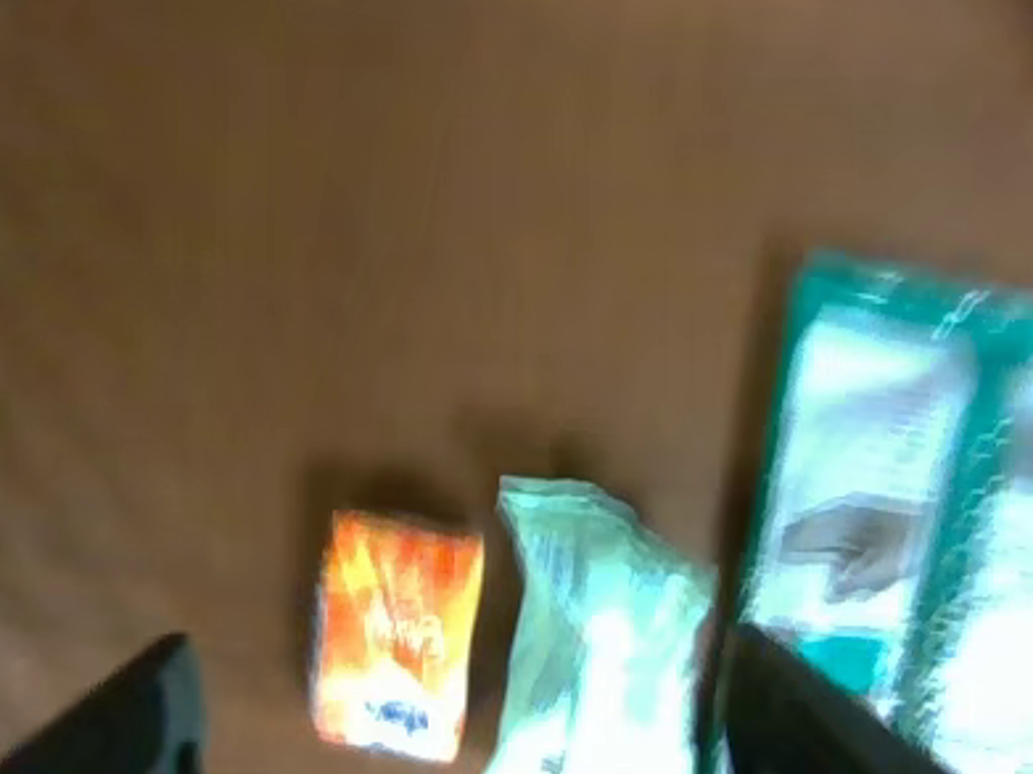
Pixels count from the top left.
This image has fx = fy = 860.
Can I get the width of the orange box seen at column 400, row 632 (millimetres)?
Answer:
52 mm
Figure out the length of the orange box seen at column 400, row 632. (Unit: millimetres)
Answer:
80 mm
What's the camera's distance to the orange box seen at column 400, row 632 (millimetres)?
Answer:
286 mm
